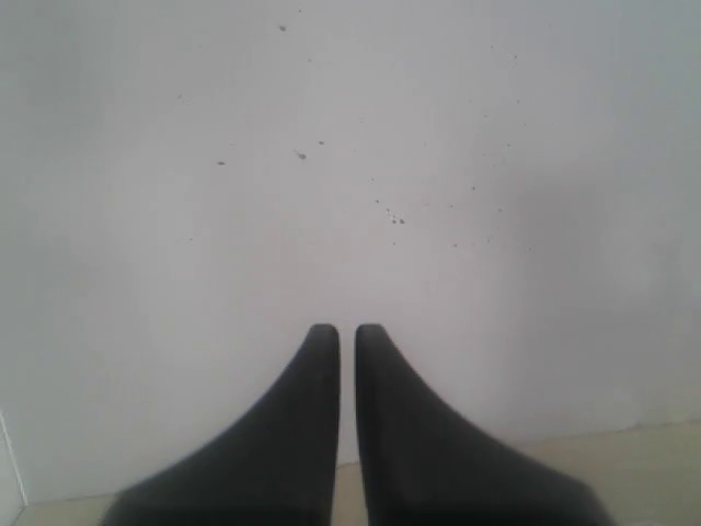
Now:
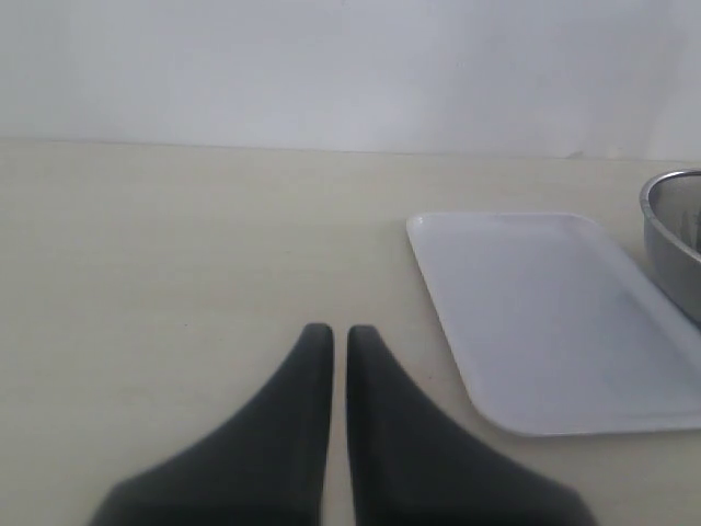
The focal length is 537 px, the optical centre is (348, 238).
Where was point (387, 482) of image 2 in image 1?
on the gripper
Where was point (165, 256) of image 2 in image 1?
out of view
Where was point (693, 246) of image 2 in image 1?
out of view
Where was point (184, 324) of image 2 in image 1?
out of view
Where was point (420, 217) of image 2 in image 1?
out of view
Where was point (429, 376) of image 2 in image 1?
out of view
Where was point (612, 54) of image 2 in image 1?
[631, 339]
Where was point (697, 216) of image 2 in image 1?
out of view
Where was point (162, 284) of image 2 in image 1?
out of view
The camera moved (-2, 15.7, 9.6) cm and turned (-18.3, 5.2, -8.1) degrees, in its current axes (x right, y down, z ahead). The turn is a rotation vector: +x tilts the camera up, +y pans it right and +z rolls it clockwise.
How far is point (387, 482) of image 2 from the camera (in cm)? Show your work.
Match in image 1: it moves with the camera, so can't triangulate
Depth by eye ~ 5.8 cm
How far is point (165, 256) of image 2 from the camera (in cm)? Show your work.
Match in image 1: out of view, so can't triangulate
Depth by eye ~ 45.5 cm
